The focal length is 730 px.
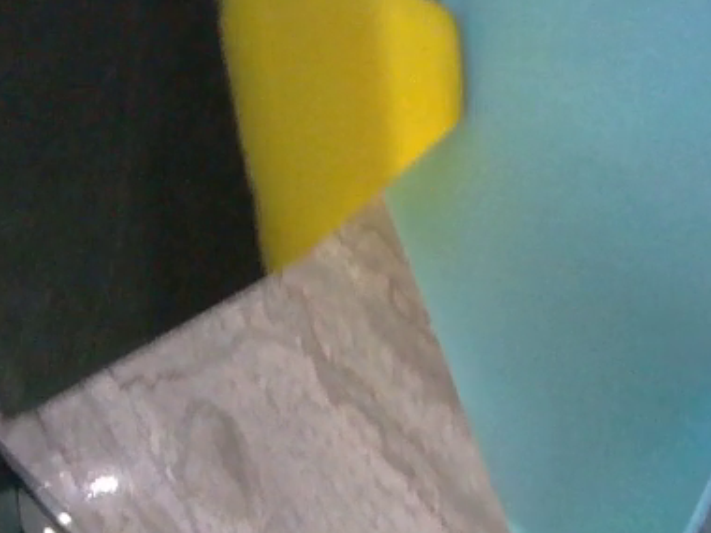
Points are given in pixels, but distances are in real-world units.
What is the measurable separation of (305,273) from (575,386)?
5.5 centimetres

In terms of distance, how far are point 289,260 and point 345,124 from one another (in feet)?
0.054

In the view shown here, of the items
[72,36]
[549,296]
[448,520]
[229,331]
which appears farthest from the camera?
[229,331]

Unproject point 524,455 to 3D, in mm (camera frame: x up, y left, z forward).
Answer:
(-28, -25, 106)

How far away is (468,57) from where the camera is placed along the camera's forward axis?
100mm

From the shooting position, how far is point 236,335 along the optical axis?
155mm

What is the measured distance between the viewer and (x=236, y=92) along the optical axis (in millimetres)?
74

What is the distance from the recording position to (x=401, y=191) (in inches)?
4.48

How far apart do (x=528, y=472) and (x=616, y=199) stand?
43mm

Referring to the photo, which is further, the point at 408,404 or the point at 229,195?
the point at 408,404

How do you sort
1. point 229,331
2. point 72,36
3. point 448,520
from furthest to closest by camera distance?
point 229,331, point 448,520, point 72,36

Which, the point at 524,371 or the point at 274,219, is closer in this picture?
the point at 274,219

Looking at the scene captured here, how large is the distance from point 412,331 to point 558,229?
3.2cm

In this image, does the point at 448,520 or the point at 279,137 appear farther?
the point at 448,520

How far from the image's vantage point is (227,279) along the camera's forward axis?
0.261 feet

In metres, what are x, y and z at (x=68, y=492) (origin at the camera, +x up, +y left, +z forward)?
(-0.079, 0.101, 0.253)

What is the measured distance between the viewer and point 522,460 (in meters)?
0.107

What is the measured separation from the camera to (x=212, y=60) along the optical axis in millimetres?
73

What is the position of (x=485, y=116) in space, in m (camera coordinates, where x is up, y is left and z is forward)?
(0.020, -0.018, 0.100)

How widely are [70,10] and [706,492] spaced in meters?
0.089

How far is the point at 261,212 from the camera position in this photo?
7.8cm

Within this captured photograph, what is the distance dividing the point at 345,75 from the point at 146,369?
129 mm

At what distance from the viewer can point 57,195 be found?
7.4 centimetres
